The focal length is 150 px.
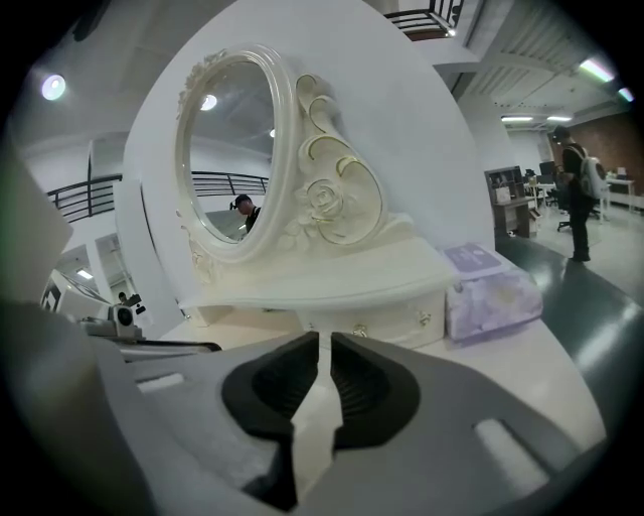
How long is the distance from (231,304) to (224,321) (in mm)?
223

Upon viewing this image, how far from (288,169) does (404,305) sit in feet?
0.845

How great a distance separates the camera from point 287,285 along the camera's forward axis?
0.715 feet

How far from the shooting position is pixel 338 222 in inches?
9.27

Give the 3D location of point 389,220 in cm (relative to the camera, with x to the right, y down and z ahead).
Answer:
(10.0, -5.7, 21.5)

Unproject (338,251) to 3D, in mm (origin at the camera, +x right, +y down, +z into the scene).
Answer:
(26, -12, 262)

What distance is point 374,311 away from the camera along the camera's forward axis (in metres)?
0.138

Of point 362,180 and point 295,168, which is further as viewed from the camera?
point 295,168

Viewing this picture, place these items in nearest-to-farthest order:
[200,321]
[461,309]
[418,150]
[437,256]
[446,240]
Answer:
[461,309], [437,256], [418,150], [446,240], [200,321]

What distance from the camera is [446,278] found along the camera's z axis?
0.098 meters

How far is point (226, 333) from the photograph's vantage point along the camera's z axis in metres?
0.320

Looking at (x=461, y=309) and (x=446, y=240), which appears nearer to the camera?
(x=461, y=309)

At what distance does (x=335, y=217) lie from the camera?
0.231 metres

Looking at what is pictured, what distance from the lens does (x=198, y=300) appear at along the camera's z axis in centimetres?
34.7

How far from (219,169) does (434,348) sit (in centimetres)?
552.8

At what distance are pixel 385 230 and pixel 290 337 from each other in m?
0.195

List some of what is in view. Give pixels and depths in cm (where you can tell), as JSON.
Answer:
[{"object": "lilac tissue pack", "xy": [490, 287]}, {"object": "small drawer", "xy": [387, 319], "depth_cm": 13.7}]

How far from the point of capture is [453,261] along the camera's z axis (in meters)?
0.153
